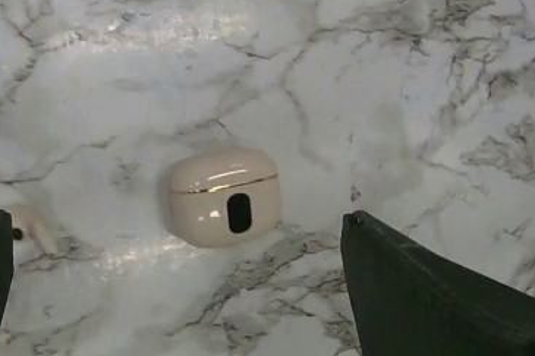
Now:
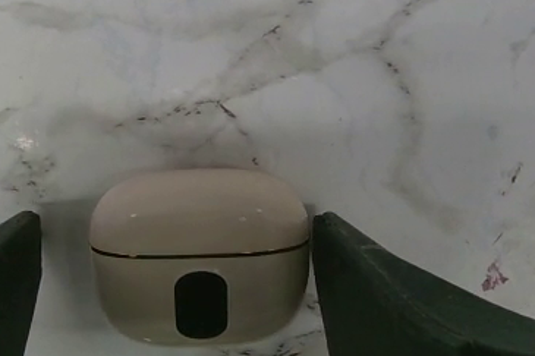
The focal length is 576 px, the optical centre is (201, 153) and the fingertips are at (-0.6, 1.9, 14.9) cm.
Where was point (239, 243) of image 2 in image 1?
[250, 177]
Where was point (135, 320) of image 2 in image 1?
[206, 230]
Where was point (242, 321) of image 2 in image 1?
[258, 220]
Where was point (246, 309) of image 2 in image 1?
[260, 213]
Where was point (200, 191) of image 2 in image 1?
[225, 157]
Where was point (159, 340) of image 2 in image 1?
[216, 245]
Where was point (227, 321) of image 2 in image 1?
[251, 221]
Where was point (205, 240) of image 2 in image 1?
[235, 178]
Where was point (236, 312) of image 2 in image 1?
[255, 215]
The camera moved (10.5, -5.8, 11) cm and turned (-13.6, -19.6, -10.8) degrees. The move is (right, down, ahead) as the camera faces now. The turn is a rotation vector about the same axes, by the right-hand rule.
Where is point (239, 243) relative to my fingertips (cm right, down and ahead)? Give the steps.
In image 1: (250, 177)
Lens distortion: small
Corrected for the turn = (250, 177) rotated by (13.6, 19.6, 10.8) degrees = (473, 64)
Parallax in x = 473 − 239 = 234 px
Pixels from centre = 473 − 201 = 272 px
Depth = (focal length × move right − pixels from centre × move ahead) ÷ parallax = (576 × 10.5 − 272 × 11) ÷ 234 = (6048 − 2992) ÷ 234 = 3056 ÷ 234 = 13.1 cm
Right of the camera = (x − centre x) × depth ÷ focal length = (239 − 201) × 13.1 ÷ 576 = 0.9 cm
Down from the camera = (y − centre y) × depth ÷ focal length = (243 − 153) × 13.1 ÷ 576 = 2.0 cm
Offset = (right, down, depth) − fingertips = (0.9, 2.0, 13.1) − (-0.6, 1.9, 14.9) = (1.5, 0.1, -1.8) cm
If I closed now, would that point be between the fingertips? maybe
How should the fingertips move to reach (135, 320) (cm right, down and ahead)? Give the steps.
In image 1: (206, 230)
Lens distortion: small
Corrected for the turn = (206, 230) rotated by (13.6, 19.6, 10.8) degrees = (409, 112)
Parallax in x = 409 − 135 = 274 px
Pixels from centre = 409 − 201 = 208 px
Depth = (focal length × move right − pixels from centre × move ahead) ÷ parallax = (576 × 10.5 − 208 × 11) ÷ 274 = (6048 − 2288) ÷ 274 = 3760 ÷ 274 = 13.7 cm
Right of the camera = (x − centre x) × depth ÷ focal length = (135 − 201) × 13.7 ÷ 576 = -1.6 cm
Down from the camera = (y − centre y) × depth ÷ focal length = (320 − 153) × 13.7 ÷ 576 = 4.0 cm
Offset = (right, down, depth) − fingertips = (-1.6, 4.0, 13.7) − (-0.6, 1.9, 14.9) = (-1.0, 2.1, -1.2) cm
If I closed now, would that point be between the fingertips? yes
